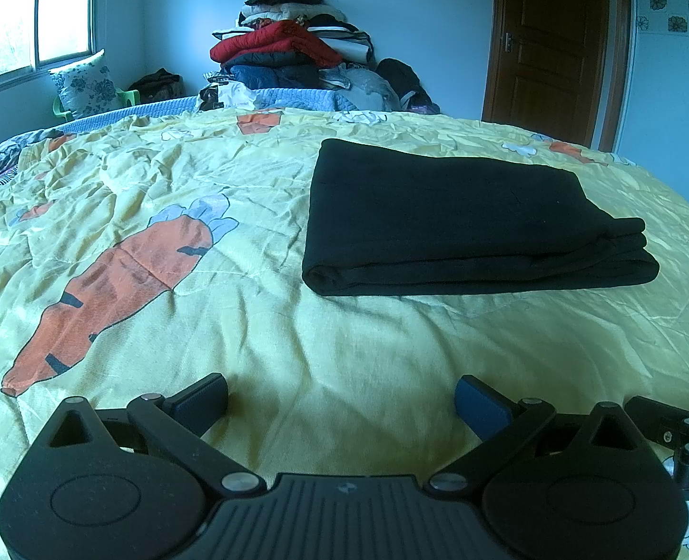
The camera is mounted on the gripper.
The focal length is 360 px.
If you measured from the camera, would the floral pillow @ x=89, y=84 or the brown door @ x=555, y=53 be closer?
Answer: The floral pillow
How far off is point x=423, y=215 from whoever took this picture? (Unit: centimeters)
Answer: 23 cm
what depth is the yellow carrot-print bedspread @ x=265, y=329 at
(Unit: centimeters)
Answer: 17 cm
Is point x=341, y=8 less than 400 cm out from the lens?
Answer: Yes
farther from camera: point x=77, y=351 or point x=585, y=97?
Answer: Point x=585, y=97
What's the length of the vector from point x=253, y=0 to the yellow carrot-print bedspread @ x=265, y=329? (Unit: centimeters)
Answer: 215 cm
